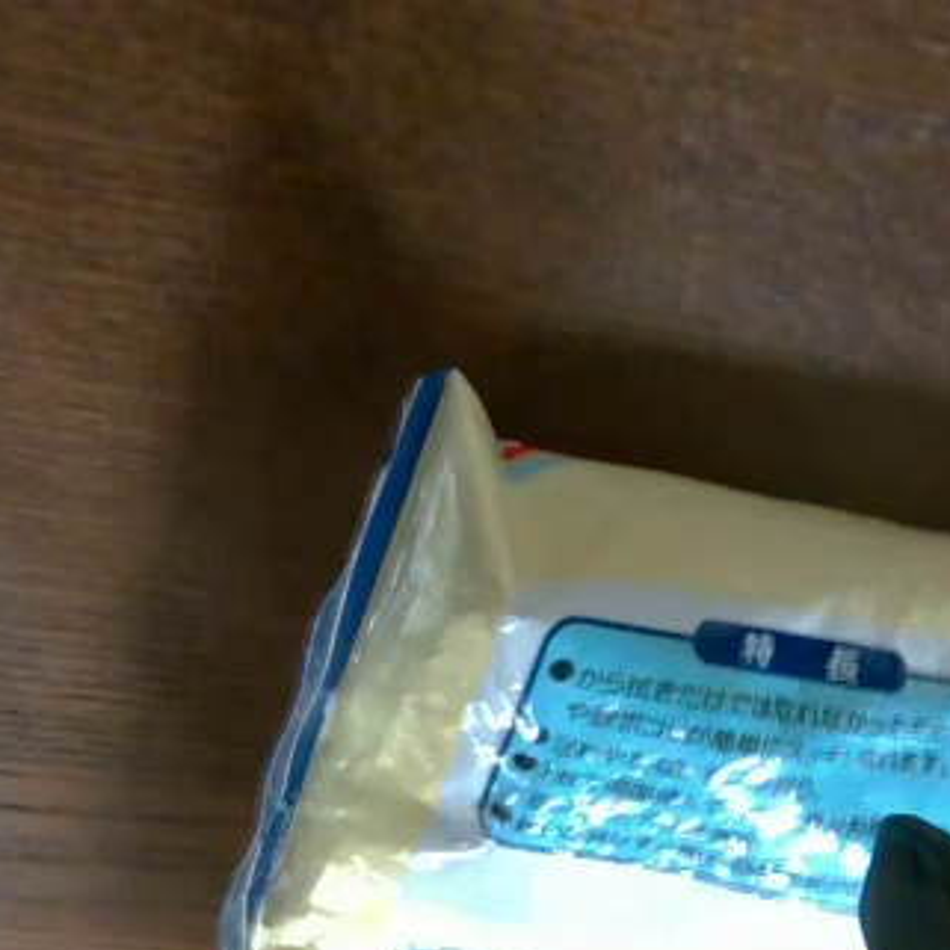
Do you know how far the fingertips are from the packet @ [655, 670]? Measure in cm.
=> About 4 cm
